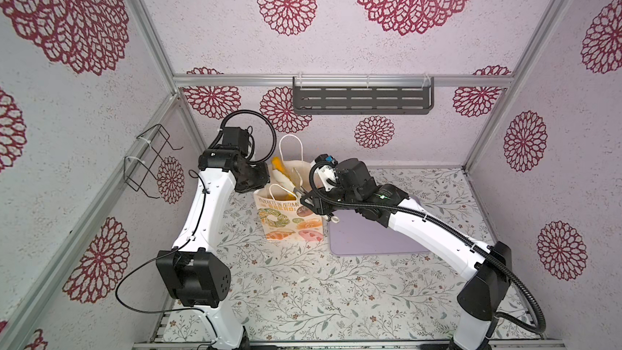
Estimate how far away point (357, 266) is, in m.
0.941
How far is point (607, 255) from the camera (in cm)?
66.3
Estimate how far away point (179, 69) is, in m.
0.929
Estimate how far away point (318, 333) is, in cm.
80.8
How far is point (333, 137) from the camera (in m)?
1.161
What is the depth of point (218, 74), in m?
0.943
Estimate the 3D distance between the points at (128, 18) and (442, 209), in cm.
121.1
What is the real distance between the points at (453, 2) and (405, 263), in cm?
81.9
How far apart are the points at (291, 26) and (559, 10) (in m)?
0.775
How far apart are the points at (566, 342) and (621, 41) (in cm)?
79.3
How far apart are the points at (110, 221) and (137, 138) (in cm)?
24.9
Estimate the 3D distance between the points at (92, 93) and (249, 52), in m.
0.449
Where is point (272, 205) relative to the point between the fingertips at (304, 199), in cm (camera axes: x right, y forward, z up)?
-10.1, 5.2, -2.0
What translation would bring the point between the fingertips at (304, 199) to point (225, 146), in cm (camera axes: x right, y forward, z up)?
-17.5, -12.2, 12.5
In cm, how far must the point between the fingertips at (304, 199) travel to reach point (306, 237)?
27.8
